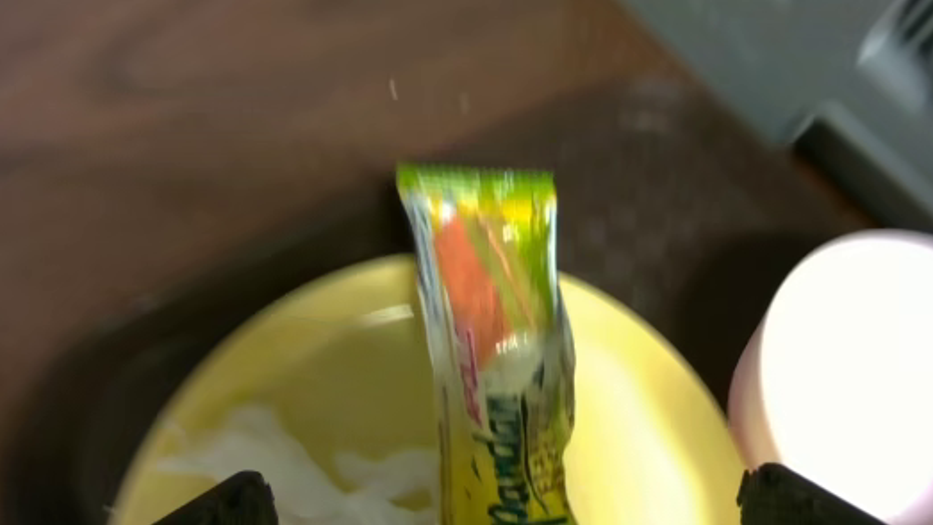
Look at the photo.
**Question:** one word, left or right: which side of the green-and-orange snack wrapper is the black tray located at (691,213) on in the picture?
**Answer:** right

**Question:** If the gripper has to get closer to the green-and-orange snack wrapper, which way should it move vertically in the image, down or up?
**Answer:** up

